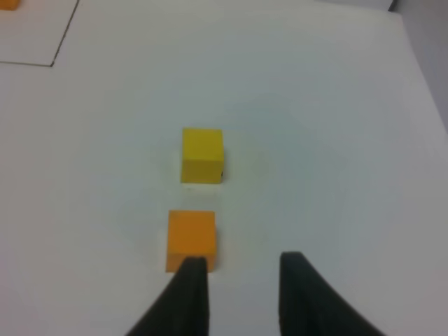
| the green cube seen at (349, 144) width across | green cube not found |
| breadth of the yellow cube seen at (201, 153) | 0.039 metres |
